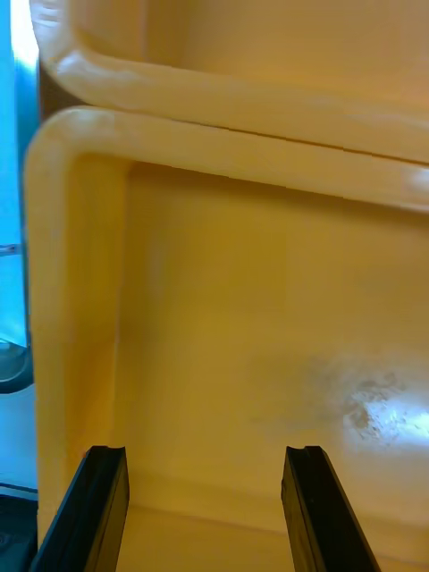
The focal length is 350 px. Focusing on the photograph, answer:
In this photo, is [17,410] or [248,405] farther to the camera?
[17,410]

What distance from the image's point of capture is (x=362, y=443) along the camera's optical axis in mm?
243

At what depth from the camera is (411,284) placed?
199mm

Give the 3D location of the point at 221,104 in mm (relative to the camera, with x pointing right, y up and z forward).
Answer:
(5, 60, 116)

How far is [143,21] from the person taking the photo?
0.537ft

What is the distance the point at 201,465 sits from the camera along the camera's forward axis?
26.3cm

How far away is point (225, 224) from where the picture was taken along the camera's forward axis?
19.6cm

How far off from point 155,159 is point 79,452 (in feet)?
0.549

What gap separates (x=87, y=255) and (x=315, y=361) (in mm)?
151

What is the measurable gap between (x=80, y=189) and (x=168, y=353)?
4.86 inches

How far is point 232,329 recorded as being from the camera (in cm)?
21.9

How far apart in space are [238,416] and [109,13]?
9.09 inches

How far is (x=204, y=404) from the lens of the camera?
9.51 inches

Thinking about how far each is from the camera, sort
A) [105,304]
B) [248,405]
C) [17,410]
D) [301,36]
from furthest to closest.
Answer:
[17,410]
[248,405]
[105,304]
[301,36]

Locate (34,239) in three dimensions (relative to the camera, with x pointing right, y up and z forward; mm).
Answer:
(-68, 18, 138)

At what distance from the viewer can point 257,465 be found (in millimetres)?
258

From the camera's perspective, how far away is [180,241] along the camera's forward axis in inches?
7.92

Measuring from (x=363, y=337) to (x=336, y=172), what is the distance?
0.416 ft

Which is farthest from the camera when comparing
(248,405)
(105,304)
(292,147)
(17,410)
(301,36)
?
(17,410)

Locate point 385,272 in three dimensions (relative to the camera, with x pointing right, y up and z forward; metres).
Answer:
(0.101, 0.008, 0.197)

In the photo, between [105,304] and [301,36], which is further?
[105,304]

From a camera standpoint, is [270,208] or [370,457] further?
[370,457]

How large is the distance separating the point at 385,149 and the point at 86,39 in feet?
0.350
